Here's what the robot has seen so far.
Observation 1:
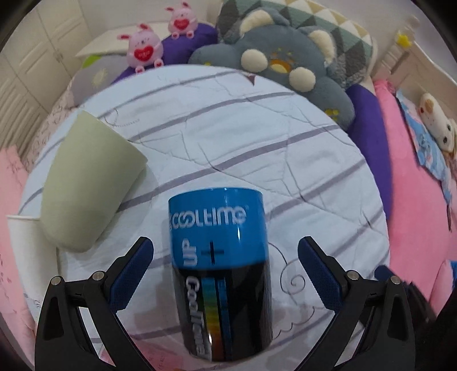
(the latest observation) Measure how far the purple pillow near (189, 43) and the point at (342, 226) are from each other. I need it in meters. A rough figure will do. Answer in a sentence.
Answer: The vector from the purple pillow near (189, 43) to the point at (342, 226) has a length of 0.68 m.
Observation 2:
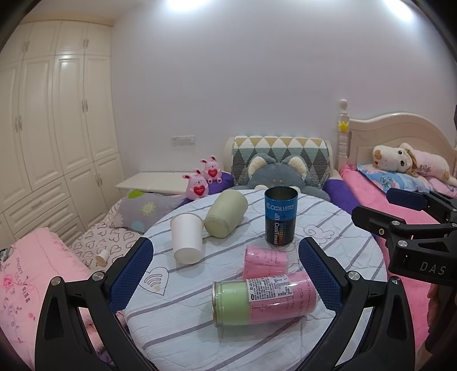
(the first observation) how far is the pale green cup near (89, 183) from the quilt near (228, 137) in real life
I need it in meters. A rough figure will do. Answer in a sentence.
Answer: From the quilt near (228, 137) to the pale green cup near (89, 183) it is 0.13 m.
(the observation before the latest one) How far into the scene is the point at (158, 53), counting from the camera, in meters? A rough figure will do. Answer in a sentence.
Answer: The point at (158, 53) appears at a camera distance of 0.37 m.
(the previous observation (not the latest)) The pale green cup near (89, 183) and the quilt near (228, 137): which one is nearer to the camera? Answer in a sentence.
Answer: Weighing the pale green cup near (89, 183) against the quilt near (228, 137) for camera distance, the nearer is the pale green cup.
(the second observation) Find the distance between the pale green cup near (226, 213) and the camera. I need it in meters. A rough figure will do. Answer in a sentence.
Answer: The pale green cup near (226, 213) appears at a camera distance of 0.37 m.
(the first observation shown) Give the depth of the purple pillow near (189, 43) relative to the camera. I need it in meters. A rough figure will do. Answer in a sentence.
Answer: The distance between the lens and the purple pillow near (189, 43) is 0.46 m.
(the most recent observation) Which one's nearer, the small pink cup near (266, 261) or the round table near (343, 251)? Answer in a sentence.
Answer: Between the small pink cup near (266, 261) and the round table near (343, 251), the one closer to the camera is the small pink cup.
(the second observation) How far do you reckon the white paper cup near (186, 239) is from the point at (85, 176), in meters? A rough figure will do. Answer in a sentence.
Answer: Going straight from the white paper cup near (186, 239) to the point at (85, 176) covers 1.77 m.
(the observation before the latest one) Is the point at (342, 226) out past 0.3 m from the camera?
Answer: nope
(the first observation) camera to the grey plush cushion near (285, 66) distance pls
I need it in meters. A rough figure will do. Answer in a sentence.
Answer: The grey plush cushion near (285, 66) is at a depth of 0.47 m.
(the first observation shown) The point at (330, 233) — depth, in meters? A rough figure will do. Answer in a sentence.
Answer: The point at (330, 233) has a depth from the camera of 0.15 m.
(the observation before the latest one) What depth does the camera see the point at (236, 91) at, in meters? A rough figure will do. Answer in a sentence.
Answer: The point at (236, 91) appears at a camera distance of 0.19 m.
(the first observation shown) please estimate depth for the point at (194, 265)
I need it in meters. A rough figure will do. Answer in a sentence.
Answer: The range from the camera to the point at (194, 265) is 0.08 m.
